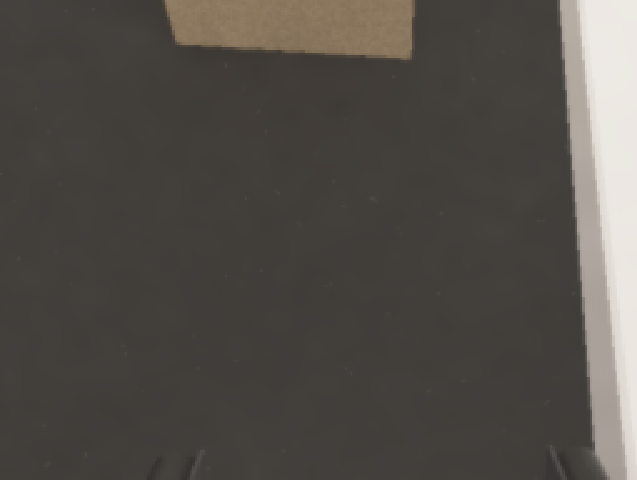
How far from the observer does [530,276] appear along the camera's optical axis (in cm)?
124.2

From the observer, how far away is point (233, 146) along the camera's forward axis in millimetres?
1525

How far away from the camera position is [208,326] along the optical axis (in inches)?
47.97

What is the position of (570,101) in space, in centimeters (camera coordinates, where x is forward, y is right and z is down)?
(29.3, 11.2, -6.0)

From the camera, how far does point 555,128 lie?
1499mm

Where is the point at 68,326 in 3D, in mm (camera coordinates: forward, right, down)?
(1240, -462, 164)

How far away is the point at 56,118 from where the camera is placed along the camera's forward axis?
5.317 feet

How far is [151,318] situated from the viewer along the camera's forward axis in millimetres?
1238

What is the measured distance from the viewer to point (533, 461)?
1.005 m

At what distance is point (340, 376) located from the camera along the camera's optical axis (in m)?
1.131

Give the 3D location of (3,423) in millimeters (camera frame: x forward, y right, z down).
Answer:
(1119, -533, 314)

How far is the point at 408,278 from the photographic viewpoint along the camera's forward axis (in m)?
1.257
